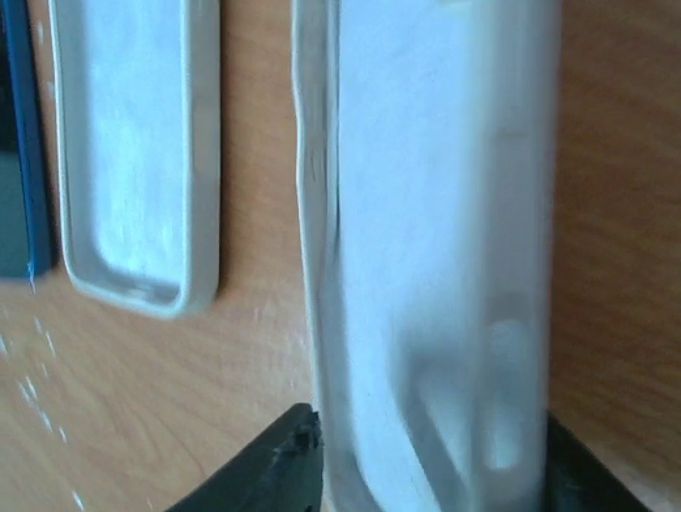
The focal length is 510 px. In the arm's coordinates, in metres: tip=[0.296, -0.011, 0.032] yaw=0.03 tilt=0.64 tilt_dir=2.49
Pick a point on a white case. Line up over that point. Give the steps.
White case: pixel (428, 39)
Where the gripper would land: (449, 406)
Gap right in the image ≈ -0.007 m
Gap up in the image ≈ 0.075 m
Image right, in the arm's axes = (cos(yaw), sin(yaw)) = (cos(0.03), sin(0.03)) = (1.000, 0.030)
Image up, in the arm's axes = (-sin(yaw), cos(yaw)) = (-0.030, 1.000)
Move = gap right × image right + gap up × image up = -0.007 × (1.000, 0.030) + 0.075 × (-0.030, 1.000) = (-0.009, 0.075) m
New position = tip + move = (0.296, -0.011) + (-0.009, 0.075) = (0.287, 0.064) m
Length of the move = √((-0.009)² + 0.075²) = 0.076 m
Lined up before moving (within 0.02 m)? 0.076 ≥ 0.02, so no
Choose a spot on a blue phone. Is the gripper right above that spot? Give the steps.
Blue phone: pixel (25, 231)
Where the gripper would land: (449, 406)
Gap right in the image ≈ -0.195 m
Gap up in the image ≈ 0.032 m
Image right, in the arm's axes = (cos(yaw), sin(yaw)) = (cos(0.03), sin(0.03)) = (1.000, 0.030)
Image up, in the arm's axes = (-sin(yaw), cos(yaw)) = (-0.030, 1.000)
Move = gap right × image right + gap up × image up = -0.195 × (1.000, 0.030) + 0.032 × (-0.030, 1.000) = (-0.196, 0.026) m
New position = tip + move = (0.296, -0.011) + (-0.196, 0.026) = (0.100, 0.015) m
Length of the move = √((-0.196)² + 0.026²) = 0.198 m
Lined up (within 0.02 m)? 0.198 ≥ 0.02, so no
